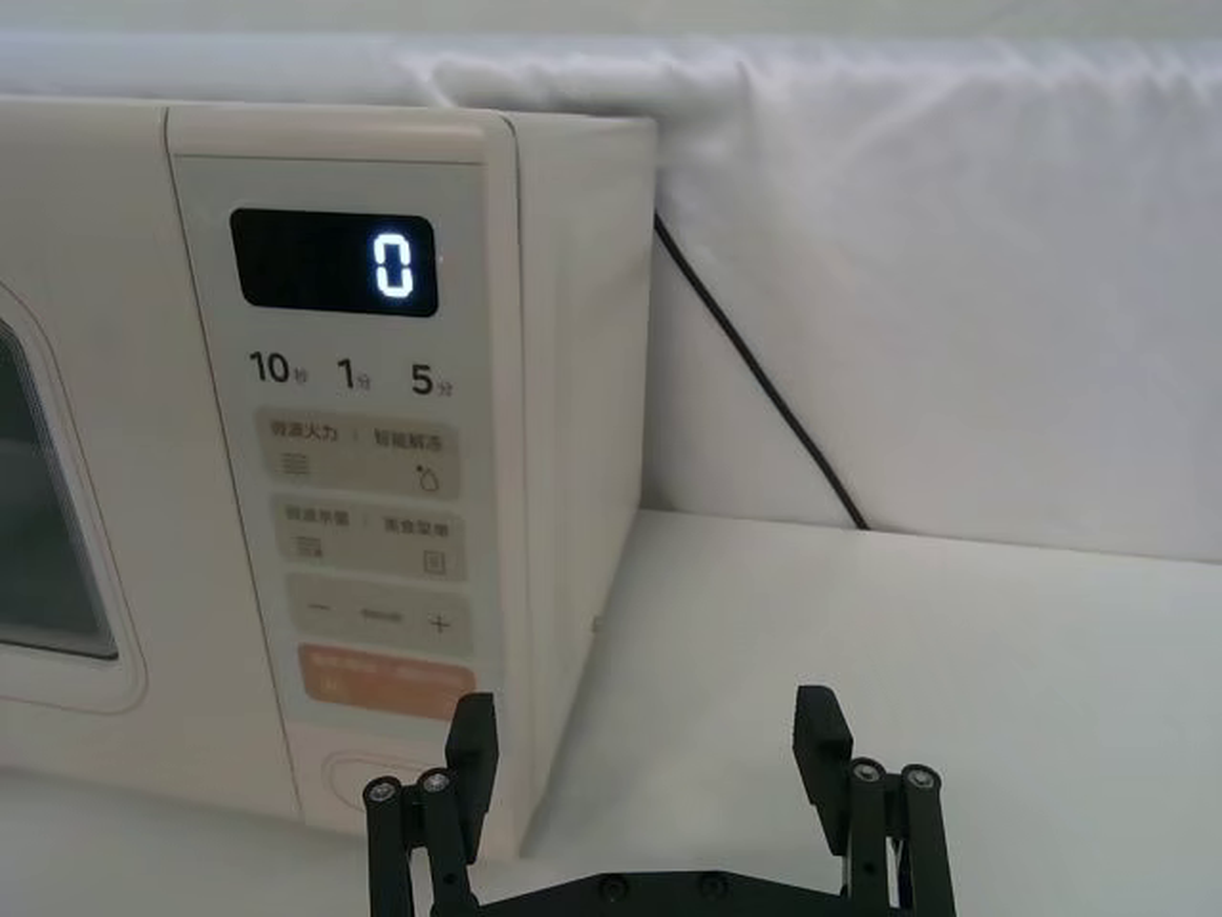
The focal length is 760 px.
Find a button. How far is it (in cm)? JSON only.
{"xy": [337, 610], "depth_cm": 21.8}
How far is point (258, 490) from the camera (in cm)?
20.5
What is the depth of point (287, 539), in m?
0.211
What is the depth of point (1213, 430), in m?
0.432
